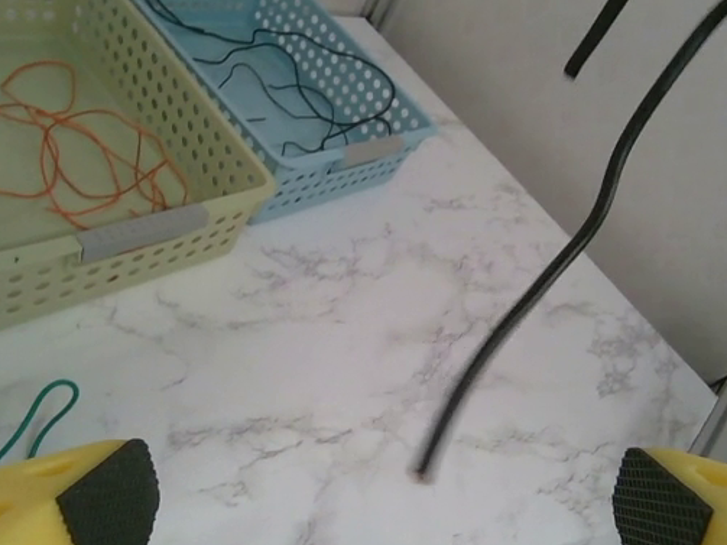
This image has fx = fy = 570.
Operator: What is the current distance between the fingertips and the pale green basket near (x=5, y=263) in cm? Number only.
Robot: 25.6
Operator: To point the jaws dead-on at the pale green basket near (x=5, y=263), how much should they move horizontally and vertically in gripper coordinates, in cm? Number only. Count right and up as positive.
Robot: [-18.5, -4.4]
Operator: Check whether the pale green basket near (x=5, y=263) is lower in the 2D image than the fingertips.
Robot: no
